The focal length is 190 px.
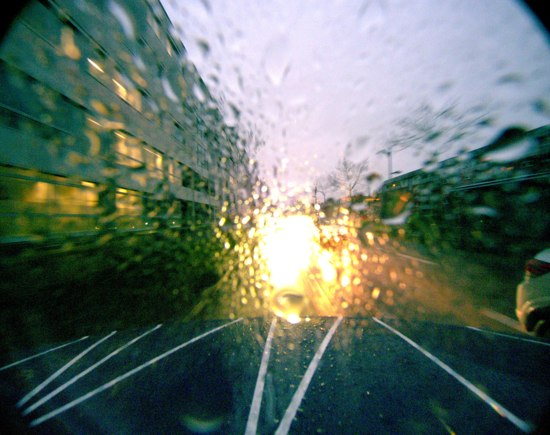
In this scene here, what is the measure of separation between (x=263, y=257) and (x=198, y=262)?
119 inches

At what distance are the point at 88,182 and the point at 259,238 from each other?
34.2 ft

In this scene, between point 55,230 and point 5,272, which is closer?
point 5,272

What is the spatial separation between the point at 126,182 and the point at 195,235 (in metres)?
5.35

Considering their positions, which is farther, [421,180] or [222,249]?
[421,180]

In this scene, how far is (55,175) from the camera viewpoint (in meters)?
8.23

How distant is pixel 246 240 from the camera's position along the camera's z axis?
12.7 m

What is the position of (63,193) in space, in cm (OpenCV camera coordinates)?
(-1200, -146, 1088)

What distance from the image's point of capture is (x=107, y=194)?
35.0 ft

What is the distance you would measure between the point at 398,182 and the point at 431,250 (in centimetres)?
7423

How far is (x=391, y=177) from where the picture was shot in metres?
14.5

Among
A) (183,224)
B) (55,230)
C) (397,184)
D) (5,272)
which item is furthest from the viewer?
(397,184)

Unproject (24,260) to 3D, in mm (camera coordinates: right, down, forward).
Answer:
(-8007, 1292, 6155)

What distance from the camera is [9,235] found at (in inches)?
271

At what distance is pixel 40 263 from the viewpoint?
5.68 m

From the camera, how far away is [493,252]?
2.32 metres

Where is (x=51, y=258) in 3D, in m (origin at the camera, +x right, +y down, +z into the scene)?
(-7.60, 1.30, 6.52)

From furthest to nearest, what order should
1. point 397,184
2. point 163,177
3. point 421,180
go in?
point 397,184 → point 421,180 → point 163,177

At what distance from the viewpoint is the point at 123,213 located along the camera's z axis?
39.5ft

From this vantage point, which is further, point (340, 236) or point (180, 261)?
point (340, 236)

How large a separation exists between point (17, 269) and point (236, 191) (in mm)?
39310

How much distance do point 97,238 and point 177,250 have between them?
6.04 meters

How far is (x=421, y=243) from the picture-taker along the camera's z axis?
1025 cm
